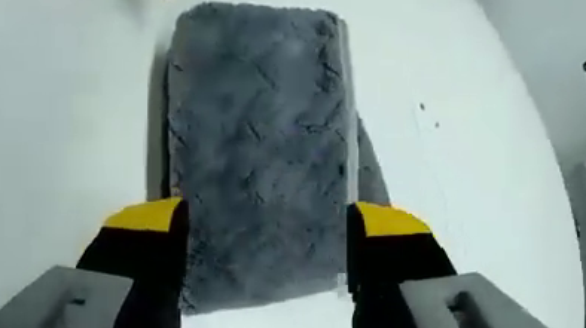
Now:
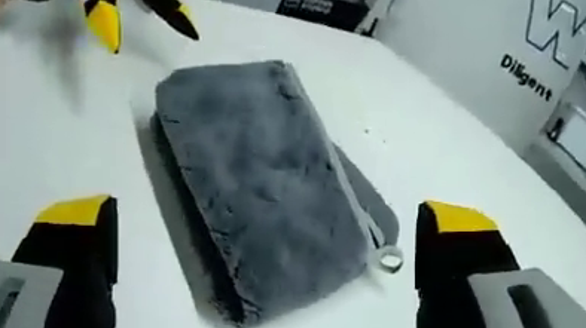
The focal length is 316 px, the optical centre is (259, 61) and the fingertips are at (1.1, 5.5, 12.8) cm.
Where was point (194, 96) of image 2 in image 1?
[214, 42]
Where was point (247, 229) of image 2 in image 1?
[214, 219]
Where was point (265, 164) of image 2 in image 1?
[265, 148]
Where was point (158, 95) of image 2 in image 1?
[176, 30]
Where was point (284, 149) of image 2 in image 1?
[295, 135]
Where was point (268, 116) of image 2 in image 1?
[292, 88]
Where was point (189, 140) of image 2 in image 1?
[189, 98]
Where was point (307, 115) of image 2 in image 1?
[340, 98]
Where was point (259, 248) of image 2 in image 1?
[220, 243]
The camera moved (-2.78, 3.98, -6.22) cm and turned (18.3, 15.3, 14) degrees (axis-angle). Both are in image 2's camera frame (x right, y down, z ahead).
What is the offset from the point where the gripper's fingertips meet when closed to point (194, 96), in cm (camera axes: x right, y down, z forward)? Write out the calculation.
Same point in image 1: (214, 42)
Lens distortion: small
Without the rotation = (214, 42) rotated by (-18.3, -15.3, -14) degrees = (128, 172)
Parallax in y = 172 − 96 = 76 px
Pixels from centre = 172 − 61 = 111 px
Depth = (focal length × move down − pixels from centre × move ahead) ÷ parallax = (316 × 3.98 − 111 × (-6.22)) ÷ 76 = (1257.68 − (-690.42)) ÷ 76 = 1948.1 ÷ 76 = 25.6 cm
Right of the camera = (x − centre x) × depth ÷ focal length = (194 − 259) × 25.6 ÷ 316 = -5.3 cm
Down from the camera = (y − centre y) × depth ÷ focal length = (96 − 61) × 25.6 ÷ 316 = 2.8 cm
From the fingertips = (right, down, depth) − fingertips = (-5.3, 2.8, 25.6) − (1.1, 5.5, 12.8) = (-6.4, -2.7, 12.8) cm
Is that point where the fingertips would close? no
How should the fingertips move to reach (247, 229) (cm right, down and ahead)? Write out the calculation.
Same point in image 1: (214, 219)
Lens distortion: large, but it mostly cancels out here
Without the rotation = (214, 219) rotated by (-18.3, -15.3, -14) degrees = (167, 416)
Parallax in y = 416 − 229 = 187 px
Pixels from centre = 416 − 61 = 355 px
Depth = (focal length × move down − pixels from centre × move ahead) ÷ parallax = (316 × 3.98 − 355 × (-6.22)) ÷ 187 = (1257.68 − (-2208.1)) ÷ 187 = 3465.78 ÷ 187 = 18.5 cm
Right of the camera ≈ -0.8 cm
Down from the camera ≈ 10.9 cm
From the fingertips = (right, down, depth) − fingertips = (-0.8, 10.9, 18.5) − (1.1, 5.5, 12.8) = (-1.9, 5.4, 5.7) cm
Is that point where the fingertips would close? no
